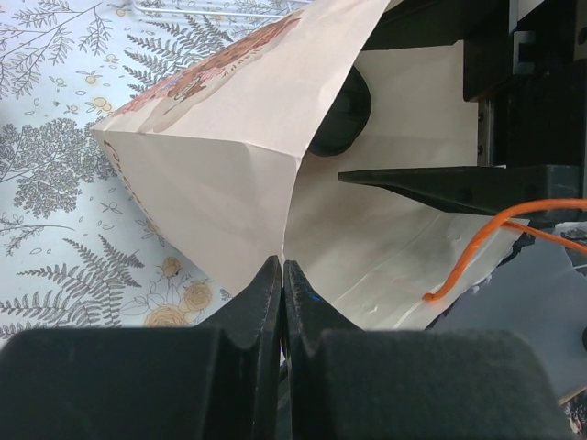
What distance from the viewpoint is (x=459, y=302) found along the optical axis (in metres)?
0.534

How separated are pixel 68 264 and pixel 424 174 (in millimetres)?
298

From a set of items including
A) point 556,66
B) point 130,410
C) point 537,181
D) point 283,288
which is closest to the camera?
point 130,410

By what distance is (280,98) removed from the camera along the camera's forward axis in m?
0.139

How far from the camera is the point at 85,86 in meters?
0.348

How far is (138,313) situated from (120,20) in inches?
11.93

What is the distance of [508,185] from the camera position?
5.97 inches

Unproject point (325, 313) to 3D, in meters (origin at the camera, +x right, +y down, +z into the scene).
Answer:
(0.010, 0.022, 0.088)

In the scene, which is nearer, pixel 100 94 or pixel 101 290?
pixel 101 290

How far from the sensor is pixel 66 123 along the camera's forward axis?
0.333 meters

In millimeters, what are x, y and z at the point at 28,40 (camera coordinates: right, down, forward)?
(-241, -171, 333)

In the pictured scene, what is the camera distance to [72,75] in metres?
0.344

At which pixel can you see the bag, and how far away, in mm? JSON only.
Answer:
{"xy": [212, 183], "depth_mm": 163}

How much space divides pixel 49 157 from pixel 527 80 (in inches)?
14.34

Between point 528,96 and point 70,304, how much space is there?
0.355 meters

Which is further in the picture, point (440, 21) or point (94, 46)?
point (94, 46)

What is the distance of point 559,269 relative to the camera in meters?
0.669

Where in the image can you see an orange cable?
[474, 247]

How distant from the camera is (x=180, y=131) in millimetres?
167
